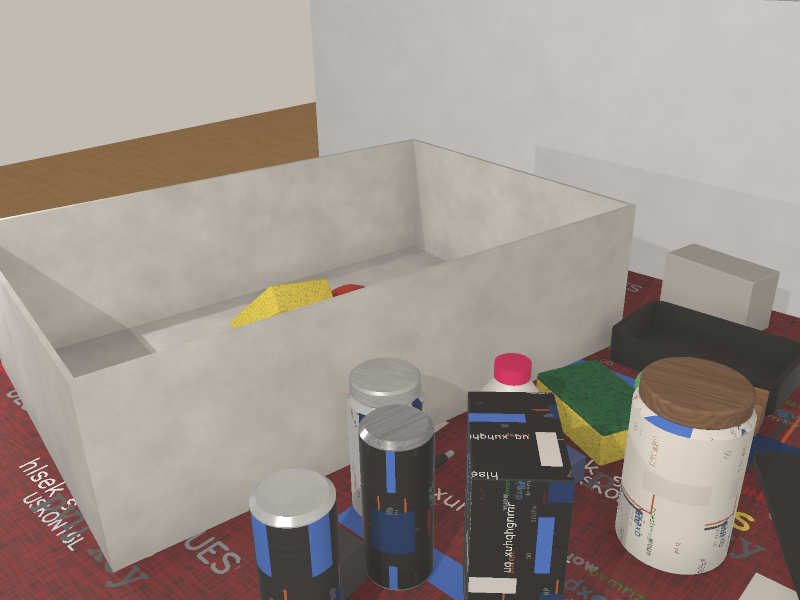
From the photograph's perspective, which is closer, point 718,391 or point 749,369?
point 718,391

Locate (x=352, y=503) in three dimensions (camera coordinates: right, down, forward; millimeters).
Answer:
(-40, 172, 641)

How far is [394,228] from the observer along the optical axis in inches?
45.35

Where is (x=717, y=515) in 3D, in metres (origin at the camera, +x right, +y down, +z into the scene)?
(0.228, 0.154, 0.544)

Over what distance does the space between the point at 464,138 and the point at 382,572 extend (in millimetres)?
961

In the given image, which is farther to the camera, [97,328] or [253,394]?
[97,328]

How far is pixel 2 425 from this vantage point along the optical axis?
2.509ft

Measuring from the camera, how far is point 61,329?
898 mm

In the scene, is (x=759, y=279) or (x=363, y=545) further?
(x=759, y=279)

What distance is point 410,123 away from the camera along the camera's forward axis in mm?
1446

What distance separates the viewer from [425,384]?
72.4cm

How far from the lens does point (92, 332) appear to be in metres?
0.922

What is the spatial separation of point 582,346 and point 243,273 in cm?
45.6

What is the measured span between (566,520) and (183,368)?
29.5 cm

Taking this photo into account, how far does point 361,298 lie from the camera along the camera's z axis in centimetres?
64.0

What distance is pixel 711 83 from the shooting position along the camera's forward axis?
1.048 metres

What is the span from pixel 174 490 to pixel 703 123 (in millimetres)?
869
